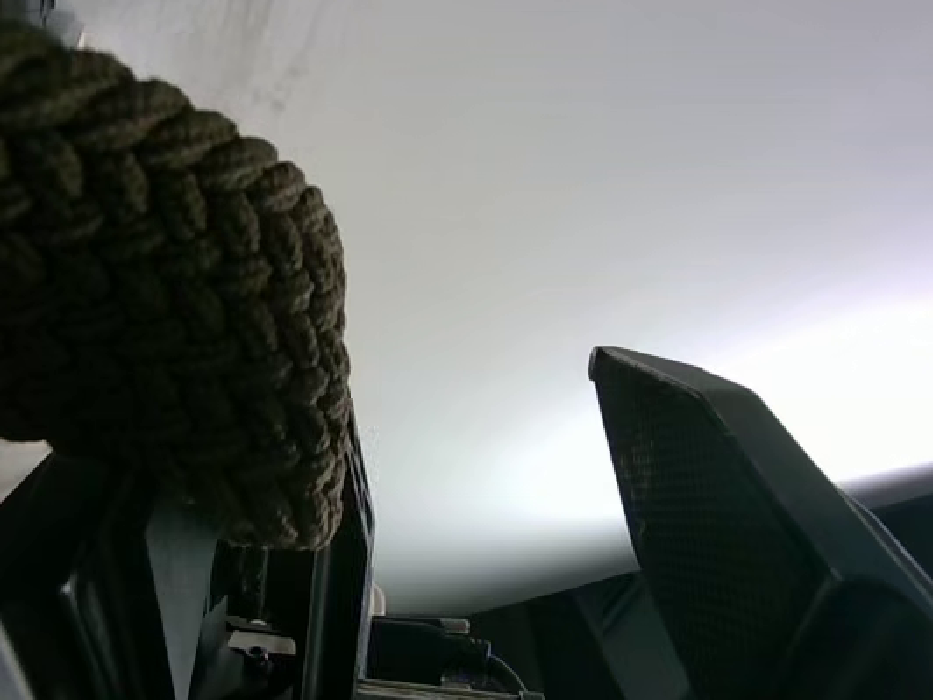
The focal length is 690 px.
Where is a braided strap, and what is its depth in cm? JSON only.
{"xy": [65, 262], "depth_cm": 5.6}
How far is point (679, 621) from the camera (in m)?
0.076
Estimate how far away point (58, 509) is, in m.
0.062
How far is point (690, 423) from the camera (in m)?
0.073
